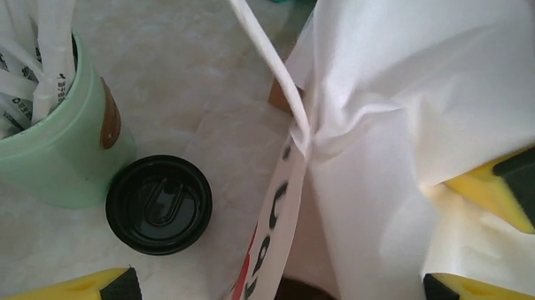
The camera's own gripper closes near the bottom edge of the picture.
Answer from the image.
how much further forward from the gripper tips to the takeout coffee at (159, 203)
about 20.3 cm
how far sideways is the takeout coffee at (159, 203) from the tool tip
left by 11.2 cm
